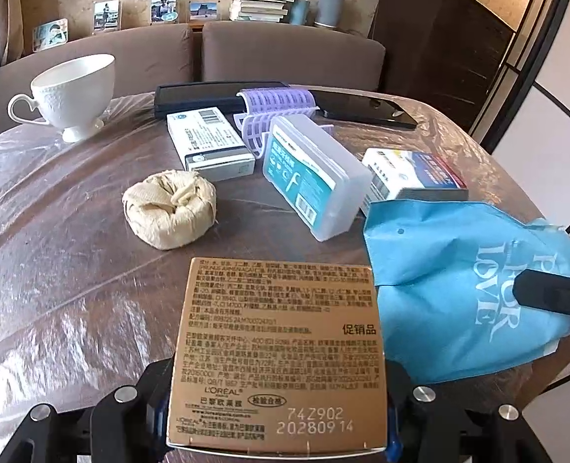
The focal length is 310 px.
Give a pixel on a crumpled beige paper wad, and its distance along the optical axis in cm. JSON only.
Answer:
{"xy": [169, 209], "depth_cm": 18.0}

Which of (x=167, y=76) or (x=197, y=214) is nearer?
(x=197, y=214)

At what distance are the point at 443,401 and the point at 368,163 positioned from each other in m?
0.180

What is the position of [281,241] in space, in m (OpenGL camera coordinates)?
(-0.002, -0.006, -0.201)

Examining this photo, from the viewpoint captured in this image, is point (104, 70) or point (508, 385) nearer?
point (508, 385)

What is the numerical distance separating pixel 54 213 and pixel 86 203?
0.027 metres

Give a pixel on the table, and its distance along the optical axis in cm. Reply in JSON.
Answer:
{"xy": [28, 247], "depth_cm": 15.9}

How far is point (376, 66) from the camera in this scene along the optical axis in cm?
148.8

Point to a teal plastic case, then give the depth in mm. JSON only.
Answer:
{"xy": [313, 175], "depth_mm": 187}

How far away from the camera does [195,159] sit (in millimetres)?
218

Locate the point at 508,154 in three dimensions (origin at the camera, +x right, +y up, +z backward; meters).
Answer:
(0.880, 0.328, -0.947)

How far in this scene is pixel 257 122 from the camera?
0.251 metres

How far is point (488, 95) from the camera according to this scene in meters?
1.676

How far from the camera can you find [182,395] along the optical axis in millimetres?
66

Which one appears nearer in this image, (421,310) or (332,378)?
(332,378)

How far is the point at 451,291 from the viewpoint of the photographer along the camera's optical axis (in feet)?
0.424

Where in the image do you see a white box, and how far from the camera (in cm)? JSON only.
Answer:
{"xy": [209, 142], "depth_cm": 23.4}

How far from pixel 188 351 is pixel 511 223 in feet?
0.486

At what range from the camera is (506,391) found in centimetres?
15.0

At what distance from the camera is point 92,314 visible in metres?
0.142

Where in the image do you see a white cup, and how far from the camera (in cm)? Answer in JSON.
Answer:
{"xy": [72, 88], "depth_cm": 19.3}

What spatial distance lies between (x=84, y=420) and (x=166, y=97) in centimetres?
30.9
